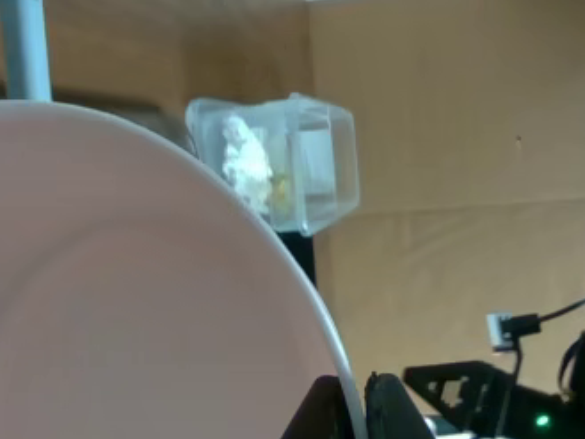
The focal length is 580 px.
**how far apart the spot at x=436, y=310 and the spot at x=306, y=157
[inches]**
18.4 in

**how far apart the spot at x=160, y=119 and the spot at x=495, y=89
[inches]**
28.2 in

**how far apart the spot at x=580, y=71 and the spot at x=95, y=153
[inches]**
41.2 in

